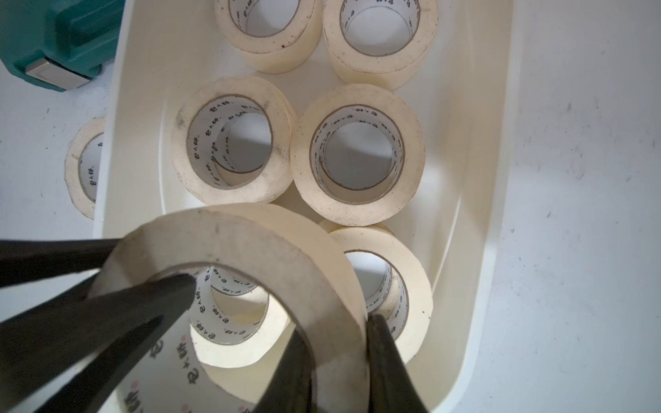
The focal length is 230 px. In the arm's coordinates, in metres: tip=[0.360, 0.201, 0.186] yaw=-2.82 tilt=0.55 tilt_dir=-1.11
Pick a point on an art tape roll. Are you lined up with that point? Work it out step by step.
Art tape roll: pixel (366, 104)
Going straight down, the gripper lands at: (334, 334)
Offset right in the picture ≈ 0.018 m
Offset up in the picture ≈ 0.139 m
Picture right, in the arm's axes = (cos(yaw), sin(yaw)) = (cos(-2.82), sin(-2.82)) = (-0.949, -0.316)
Picture up, in the arm's axes = (-sin(yaw), cos(yaw)) = (0.316, -0.949)
Move = offset right × picture right + offset up × picture up = 0.018 × (-0.949, -0.316) + 0.139 × (0.316, -0.949) = (0.027, -0.138) m
Goal = tip + move = (0.360, 0.201) + (0.027, -0.138) = (0.387, 0.063) m
Distance to move = √(0.027² + (-0.138)²) = 0.141 m
Lined up (within 0.02 m)? 0.141 ≥ 0.02, so no
